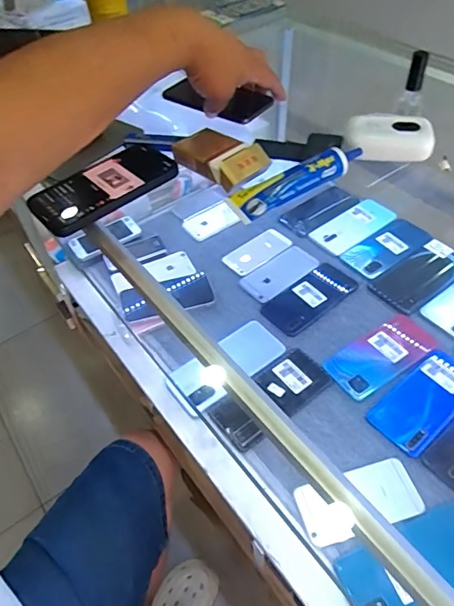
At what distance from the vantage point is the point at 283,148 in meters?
0.522

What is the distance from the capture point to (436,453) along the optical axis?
1.786ft

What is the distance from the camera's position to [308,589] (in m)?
0.476

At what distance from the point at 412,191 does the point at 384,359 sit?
0.408 m

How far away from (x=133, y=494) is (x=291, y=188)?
0.484 metres

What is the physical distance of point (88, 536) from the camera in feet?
2.005

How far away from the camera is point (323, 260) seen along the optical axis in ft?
2.539

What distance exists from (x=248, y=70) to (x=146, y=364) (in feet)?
1.324

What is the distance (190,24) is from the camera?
417 mm

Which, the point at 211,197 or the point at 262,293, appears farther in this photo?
the point at 211,197

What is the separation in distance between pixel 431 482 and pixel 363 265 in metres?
0.347

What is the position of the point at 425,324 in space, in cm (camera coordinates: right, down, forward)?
(29.3, 3.1, 67.4)

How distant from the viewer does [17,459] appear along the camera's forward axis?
1303mm

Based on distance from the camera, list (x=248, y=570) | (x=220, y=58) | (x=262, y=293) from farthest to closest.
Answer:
(x=248, y=570) > (x=262, y=293) > (x=220, y=58)

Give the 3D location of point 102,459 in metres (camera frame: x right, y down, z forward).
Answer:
(-0.190, 0.238, 0.698)

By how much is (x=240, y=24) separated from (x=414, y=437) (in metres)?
0.714

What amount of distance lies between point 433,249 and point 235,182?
46.8cm

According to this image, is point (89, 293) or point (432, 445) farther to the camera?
point (89, 293)

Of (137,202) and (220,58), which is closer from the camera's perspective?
(220,58)

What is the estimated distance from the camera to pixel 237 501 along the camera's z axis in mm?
532

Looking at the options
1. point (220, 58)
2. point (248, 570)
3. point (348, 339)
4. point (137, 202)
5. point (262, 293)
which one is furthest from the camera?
point (248, 570)

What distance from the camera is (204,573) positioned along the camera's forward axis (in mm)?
998

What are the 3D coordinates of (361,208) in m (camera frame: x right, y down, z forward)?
(0.247, -0.173, 0.838)
